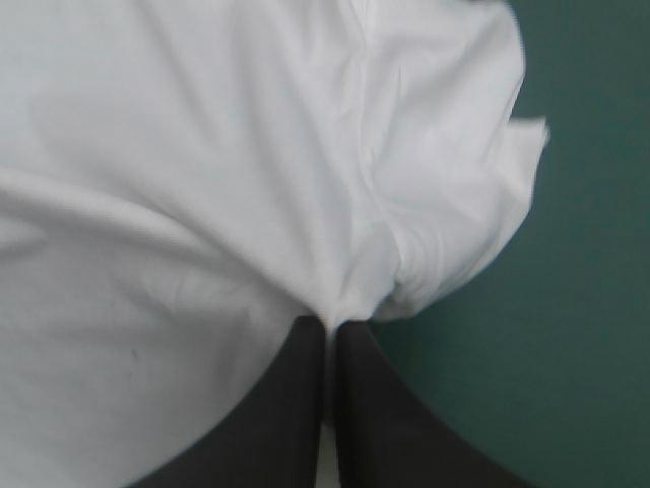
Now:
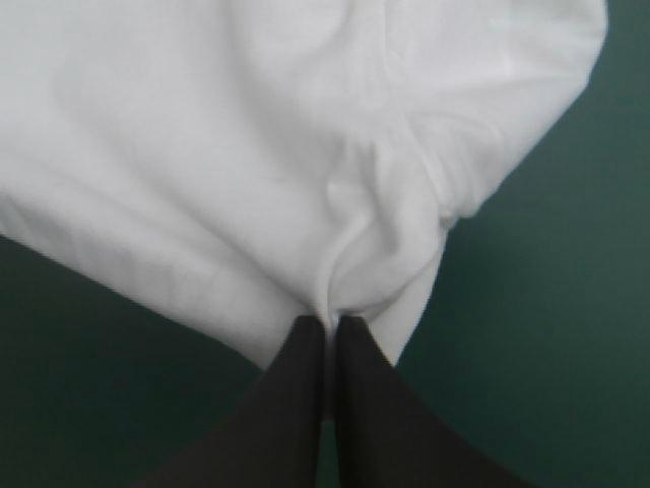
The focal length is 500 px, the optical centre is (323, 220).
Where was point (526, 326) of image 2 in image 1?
out of view
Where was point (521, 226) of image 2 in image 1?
hidden
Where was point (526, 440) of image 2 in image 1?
out of view
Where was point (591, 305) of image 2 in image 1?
out of view
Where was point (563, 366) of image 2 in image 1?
out of view
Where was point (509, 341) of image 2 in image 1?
out of view
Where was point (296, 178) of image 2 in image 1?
hidden
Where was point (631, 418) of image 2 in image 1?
out of view
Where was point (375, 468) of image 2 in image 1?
on the gripper
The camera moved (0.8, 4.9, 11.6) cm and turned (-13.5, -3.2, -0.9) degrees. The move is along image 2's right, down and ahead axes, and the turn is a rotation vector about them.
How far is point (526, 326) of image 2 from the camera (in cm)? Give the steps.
Same point in image 1: out of view, so can't triangulate
Depth ≈ 18.6 cm
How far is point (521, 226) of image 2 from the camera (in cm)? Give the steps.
Same point in image 1: hidden, so can't triangulate
Depth ≈ 18.4 cm
